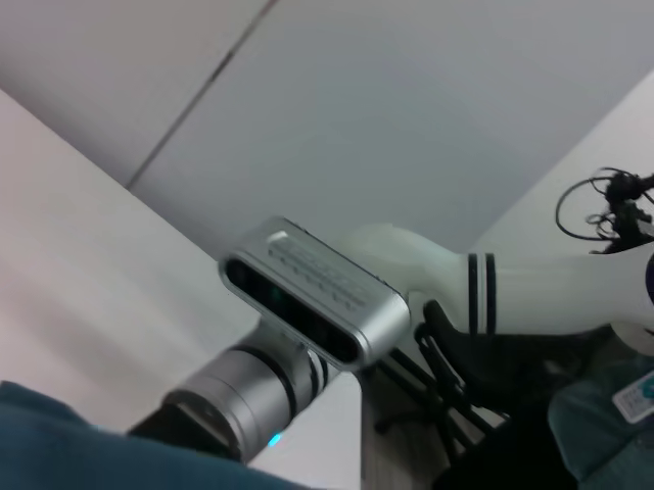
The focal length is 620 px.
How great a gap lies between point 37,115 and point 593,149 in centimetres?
184.0

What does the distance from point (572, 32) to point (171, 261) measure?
20.20 inches

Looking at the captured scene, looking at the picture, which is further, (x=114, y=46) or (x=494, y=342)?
(x=494, y=342)

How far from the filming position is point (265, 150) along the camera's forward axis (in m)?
0.765

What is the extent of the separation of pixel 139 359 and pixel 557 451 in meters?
1.105

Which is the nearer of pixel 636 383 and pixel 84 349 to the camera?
pixel 84 349

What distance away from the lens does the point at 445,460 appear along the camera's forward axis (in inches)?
107.65

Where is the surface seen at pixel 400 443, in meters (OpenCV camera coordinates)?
(0.325, 0.793, 2.550)

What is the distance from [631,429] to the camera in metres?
1.338

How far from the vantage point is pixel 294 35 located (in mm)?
711

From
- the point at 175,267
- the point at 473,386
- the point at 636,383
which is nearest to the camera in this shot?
the point at 175,267

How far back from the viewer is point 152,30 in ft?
2.351

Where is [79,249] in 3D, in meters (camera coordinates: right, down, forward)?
(-0.227, 0.000, 0.590)

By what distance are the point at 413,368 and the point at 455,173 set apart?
2.547 meters

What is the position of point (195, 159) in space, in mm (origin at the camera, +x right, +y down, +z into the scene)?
(-155, -112, 775)

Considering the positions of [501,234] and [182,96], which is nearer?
[182,96]

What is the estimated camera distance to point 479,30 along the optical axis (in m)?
0.698

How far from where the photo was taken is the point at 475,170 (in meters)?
0.762

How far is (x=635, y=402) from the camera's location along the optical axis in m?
1.387

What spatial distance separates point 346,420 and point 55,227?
372 millimetres

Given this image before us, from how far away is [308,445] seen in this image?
61.5cm

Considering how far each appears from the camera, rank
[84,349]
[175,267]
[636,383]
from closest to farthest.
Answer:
[84,349] < [175,267] < [636,383]

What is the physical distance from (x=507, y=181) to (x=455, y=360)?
1.758 meters
